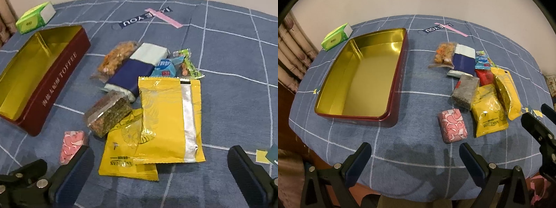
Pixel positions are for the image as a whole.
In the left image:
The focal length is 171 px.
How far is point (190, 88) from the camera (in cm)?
19.7
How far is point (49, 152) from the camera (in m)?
0.206
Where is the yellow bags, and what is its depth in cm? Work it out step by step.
Pixel: (170, 121)
Edges: (141, 120), (200, 118)
Size in pixels = √((200 - 141)² + (120 - 118)²) = 59 px
True size ≈ 6.2 cm
Distance = focal length · true size / size in pixels = 171 · 6.2 / 59 = 18.0 cm
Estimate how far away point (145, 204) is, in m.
0.166
